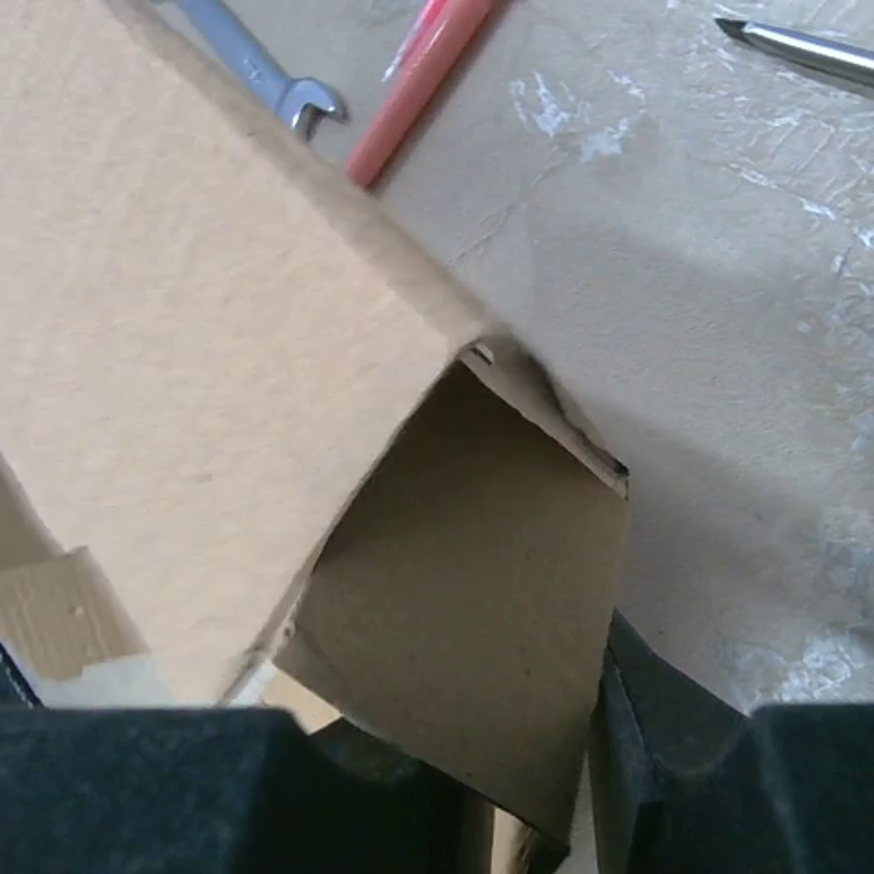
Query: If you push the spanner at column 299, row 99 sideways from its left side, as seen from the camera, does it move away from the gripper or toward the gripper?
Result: toward the gripper
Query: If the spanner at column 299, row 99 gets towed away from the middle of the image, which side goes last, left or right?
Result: right
